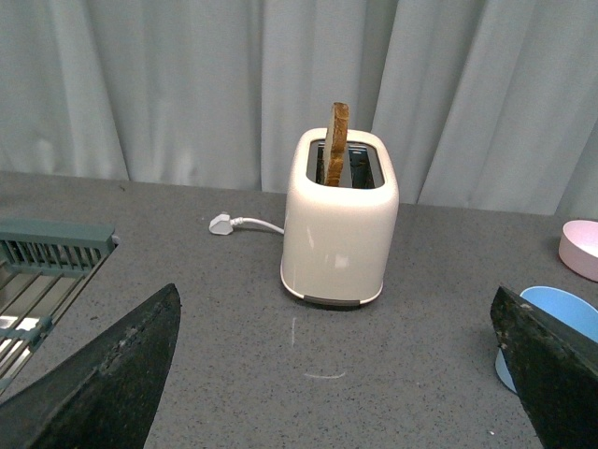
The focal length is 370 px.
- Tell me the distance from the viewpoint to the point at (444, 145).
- About 64.4 centimetres
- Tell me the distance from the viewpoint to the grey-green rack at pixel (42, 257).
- About 60.8 centimetres
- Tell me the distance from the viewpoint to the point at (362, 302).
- About 47.5 centimetres
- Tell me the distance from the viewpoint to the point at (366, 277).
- About 45.4 centimetres
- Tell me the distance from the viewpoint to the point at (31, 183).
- About 73.4 centimetres
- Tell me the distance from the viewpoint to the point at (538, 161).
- About 65.8 centimetres
